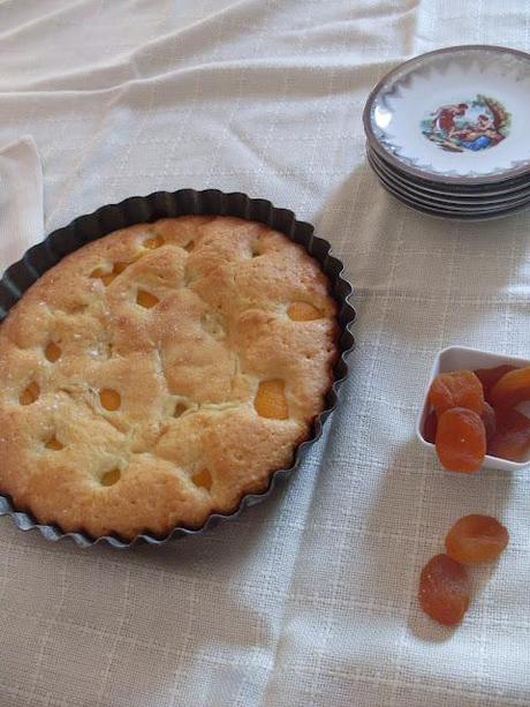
- distance between pixel column 257, row 461 and the dried apricot @ column 444, row 589: 13 cm
- extra camera distance pixel column 190, row 329 compared to the dried apricot @ column 444, row 589: 10 cm
- line length pixel column 290, row 458 to pixel column 190, row 329: 12 cm
- viewer distance to pixel column 277, row 587: 70 cm
